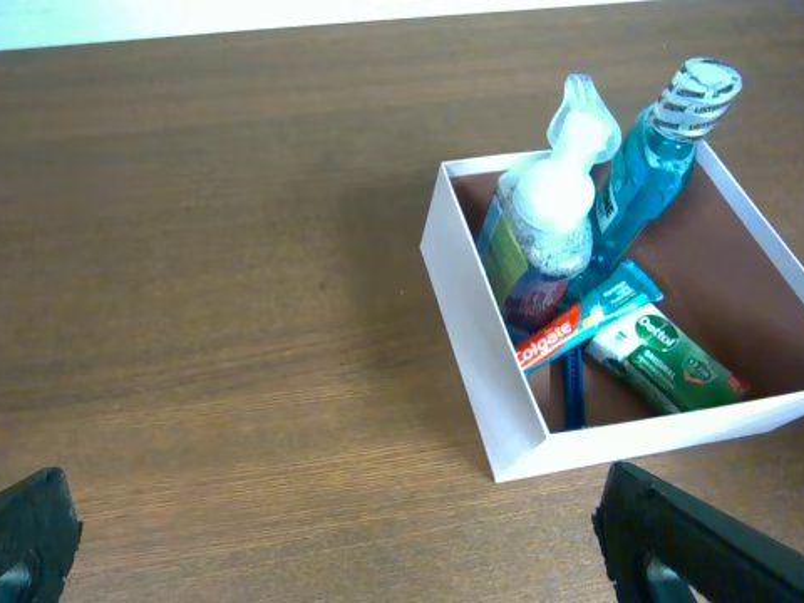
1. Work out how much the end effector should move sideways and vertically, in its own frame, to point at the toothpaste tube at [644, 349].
Right by 0.202 m, then down by 0.114 m.
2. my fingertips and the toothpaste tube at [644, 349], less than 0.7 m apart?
Yes.
